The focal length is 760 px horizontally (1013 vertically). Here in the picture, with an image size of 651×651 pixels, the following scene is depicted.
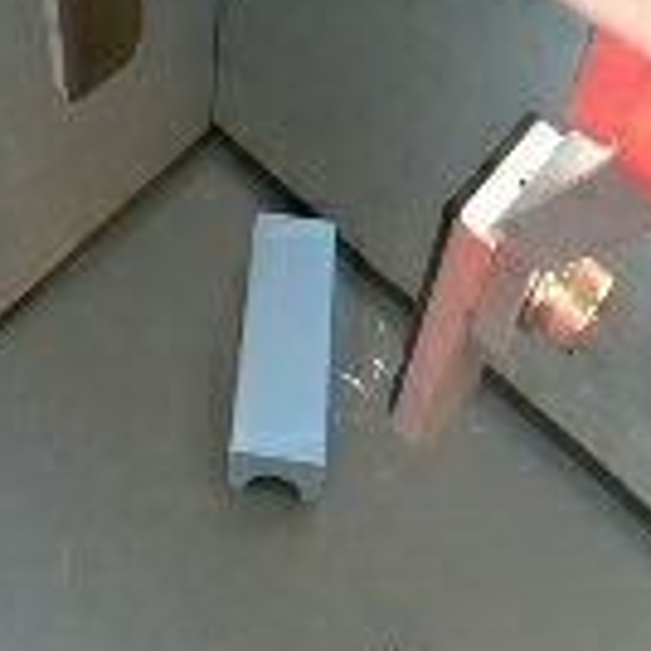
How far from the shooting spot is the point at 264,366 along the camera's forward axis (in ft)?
1.04

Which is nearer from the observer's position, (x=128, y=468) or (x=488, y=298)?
(x=488, y=298)

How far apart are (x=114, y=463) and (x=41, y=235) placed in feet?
0.30

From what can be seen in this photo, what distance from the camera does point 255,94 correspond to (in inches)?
15.60

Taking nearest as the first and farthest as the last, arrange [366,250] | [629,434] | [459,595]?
[459,595]
[629,434]
[366,250]

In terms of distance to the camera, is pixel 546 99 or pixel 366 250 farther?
pixel 366 250

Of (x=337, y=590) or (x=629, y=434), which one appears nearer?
(x=337, y=590)

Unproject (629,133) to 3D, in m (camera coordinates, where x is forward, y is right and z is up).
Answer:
(0.097, 0.035, 0.017)

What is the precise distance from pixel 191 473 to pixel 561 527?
152mm

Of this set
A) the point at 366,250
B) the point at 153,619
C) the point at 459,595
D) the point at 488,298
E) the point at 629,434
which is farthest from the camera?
the point at 366,250

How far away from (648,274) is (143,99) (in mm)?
235

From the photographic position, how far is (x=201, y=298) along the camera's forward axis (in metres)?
0.36

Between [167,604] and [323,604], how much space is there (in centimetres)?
6.0

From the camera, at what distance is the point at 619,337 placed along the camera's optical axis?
1.090 ft

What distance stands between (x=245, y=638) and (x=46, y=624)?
7.7 centimetres

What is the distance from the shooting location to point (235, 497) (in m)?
0.31

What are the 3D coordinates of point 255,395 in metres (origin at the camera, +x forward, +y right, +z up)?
(0.311, -0.029, -0.022)

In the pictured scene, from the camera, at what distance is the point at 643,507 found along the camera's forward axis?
1.082 ft

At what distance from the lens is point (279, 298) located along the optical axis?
0.34 m

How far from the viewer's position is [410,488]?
327 millimetres

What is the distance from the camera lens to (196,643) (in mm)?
282

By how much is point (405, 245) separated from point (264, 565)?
13.2cm

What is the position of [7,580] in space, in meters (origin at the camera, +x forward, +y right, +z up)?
(0.282, -0.124, -0.076)
